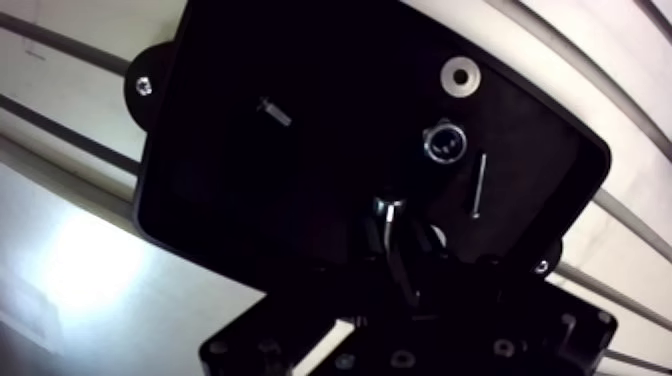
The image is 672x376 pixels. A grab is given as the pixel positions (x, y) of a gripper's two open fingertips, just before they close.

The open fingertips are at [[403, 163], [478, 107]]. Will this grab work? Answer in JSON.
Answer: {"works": true}

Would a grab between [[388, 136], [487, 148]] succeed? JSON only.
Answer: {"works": true}

